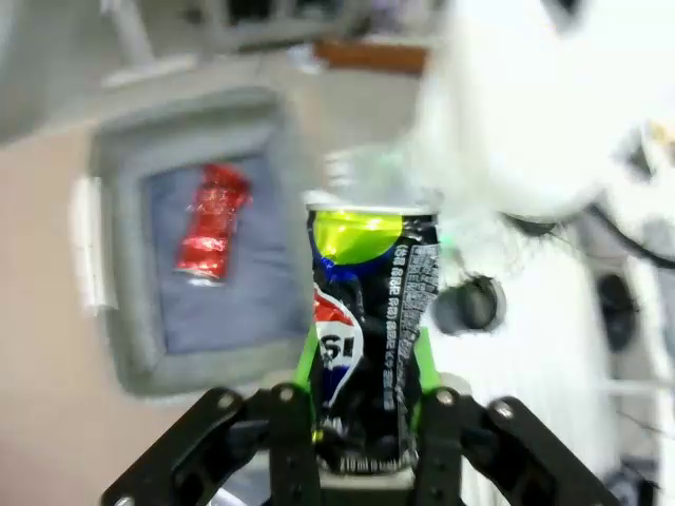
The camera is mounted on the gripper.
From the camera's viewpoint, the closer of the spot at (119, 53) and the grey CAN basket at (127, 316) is the grey CAN basket at (127, 316).
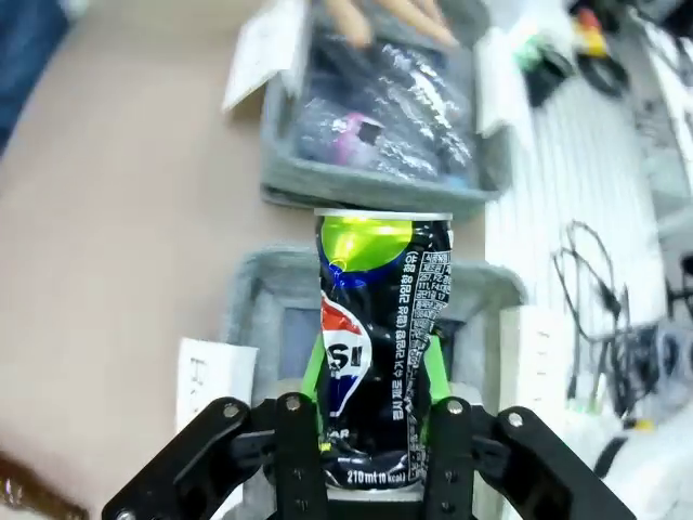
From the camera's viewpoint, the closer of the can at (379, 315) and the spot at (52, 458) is the can at (379, 315).
